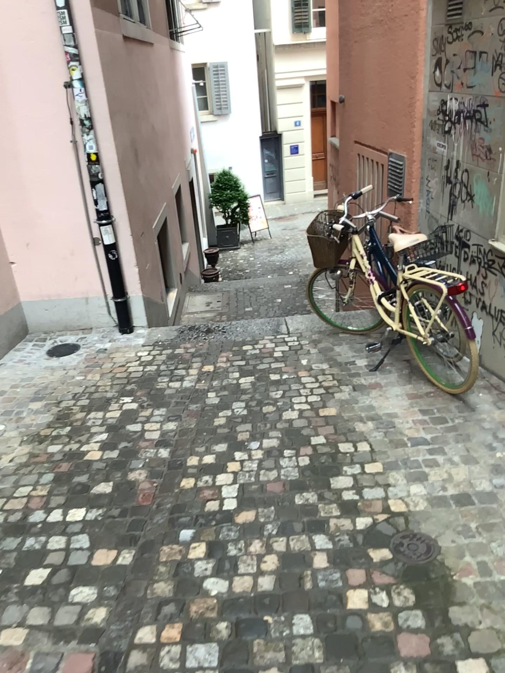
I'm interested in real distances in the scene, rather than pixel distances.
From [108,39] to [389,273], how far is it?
2922mm

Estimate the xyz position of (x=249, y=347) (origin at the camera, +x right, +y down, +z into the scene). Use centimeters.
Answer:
(-1, 14, 445)

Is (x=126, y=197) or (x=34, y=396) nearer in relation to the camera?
(x=34, y=396)

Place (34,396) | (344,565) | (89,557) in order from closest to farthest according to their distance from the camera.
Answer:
(344,565) < (89,557) < (34,396)

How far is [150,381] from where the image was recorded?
3951 mm

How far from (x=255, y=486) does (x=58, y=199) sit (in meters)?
3.06

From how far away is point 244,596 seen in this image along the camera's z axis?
2.04 meters

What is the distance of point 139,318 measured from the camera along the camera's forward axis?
496 cm

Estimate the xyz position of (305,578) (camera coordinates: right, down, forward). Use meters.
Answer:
(0.20, 0.94, 2.09)

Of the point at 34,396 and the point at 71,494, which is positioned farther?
the point at 34,396

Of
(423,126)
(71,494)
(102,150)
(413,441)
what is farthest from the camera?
(102,150)

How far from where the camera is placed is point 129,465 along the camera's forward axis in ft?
9.64

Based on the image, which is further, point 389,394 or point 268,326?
point 268,326

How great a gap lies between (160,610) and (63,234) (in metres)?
3.44

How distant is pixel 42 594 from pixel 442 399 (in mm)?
2342

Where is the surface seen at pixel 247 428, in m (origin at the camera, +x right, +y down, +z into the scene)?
(-0.02, 0.57, 3.21)

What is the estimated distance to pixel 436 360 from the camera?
3760 mm

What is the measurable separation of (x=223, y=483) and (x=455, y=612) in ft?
3.92

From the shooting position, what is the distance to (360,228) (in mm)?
4176

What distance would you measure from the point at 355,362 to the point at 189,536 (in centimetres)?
198

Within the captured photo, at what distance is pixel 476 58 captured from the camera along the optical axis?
3354mm

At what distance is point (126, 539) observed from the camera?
7.86 ft

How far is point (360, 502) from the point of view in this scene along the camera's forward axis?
8.15 feet
